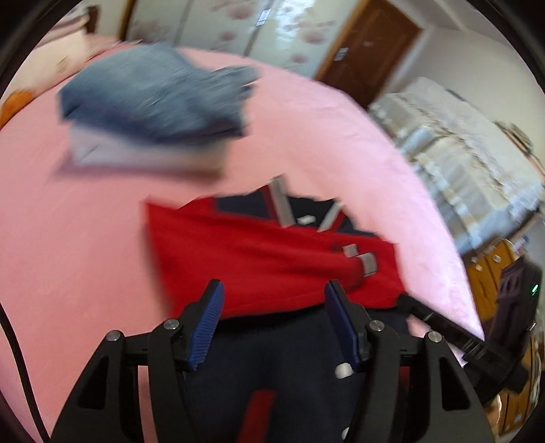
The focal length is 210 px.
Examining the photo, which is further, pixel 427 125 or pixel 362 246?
pixel 427 125

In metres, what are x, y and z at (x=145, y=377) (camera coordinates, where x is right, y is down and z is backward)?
(-0.095, 0.114, -0.101)

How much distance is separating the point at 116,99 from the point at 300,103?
62.0 cm

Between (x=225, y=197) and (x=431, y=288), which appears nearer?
(x=225, y=197)

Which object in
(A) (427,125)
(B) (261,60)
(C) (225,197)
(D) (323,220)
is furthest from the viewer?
(B) (261,60)

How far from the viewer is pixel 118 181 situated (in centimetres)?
19.8

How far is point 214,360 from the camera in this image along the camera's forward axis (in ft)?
0.413

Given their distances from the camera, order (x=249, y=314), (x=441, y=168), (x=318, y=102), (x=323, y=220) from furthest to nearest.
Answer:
(x=441, y=168), (x=318, y=102), (x=323, y=220), (x=249, y=314)

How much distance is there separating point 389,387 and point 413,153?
1558 millimetres

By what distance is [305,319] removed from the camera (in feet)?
0.572

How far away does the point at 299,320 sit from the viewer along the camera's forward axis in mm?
172

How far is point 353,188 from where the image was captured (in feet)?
1.246

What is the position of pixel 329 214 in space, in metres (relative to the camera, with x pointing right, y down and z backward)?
(0.080, -0.011, -0.287)

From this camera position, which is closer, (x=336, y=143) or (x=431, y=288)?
(x=431, y=288)

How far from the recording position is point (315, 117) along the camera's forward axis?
580 millimetres

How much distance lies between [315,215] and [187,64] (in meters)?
0.332

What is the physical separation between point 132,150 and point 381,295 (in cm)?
33.5

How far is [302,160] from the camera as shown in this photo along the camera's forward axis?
36.8 cm

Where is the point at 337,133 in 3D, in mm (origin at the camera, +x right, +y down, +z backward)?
(192, -263, -562)

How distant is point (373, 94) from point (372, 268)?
10.071 feet

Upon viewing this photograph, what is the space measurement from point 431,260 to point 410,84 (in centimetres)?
194.8

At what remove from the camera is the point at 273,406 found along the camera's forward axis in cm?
11.4

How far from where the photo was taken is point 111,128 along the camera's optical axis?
155 millimetres
